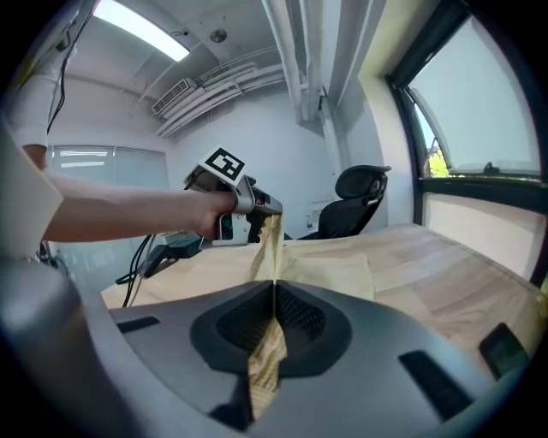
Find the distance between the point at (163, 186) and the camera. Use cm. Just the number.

208.2

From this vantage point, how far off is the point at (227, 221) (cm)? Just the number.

19.2

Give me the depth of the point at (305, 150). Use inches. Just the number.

68.5

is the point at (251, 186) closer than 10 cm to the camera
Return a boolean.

false

